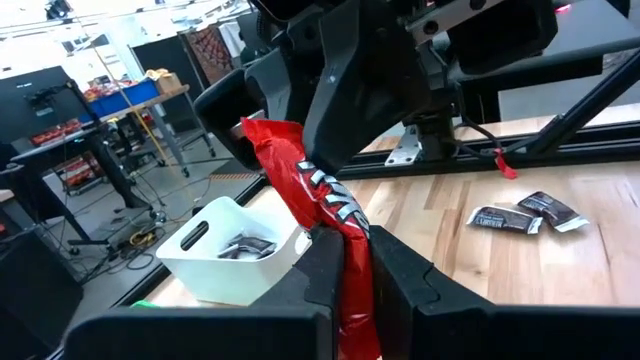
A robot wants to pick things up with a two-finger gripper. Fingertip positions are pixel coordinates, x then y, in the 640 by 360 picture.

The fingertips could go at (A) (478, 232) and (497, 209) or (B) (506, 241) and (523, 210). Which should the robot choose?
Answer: A

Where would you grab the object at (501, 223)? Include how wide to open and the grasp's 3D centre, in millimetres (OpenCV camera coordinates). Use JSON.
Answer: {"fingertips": [[478, 239], [492, 200]], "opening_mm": 78, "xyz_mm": [192, 42, 380]}

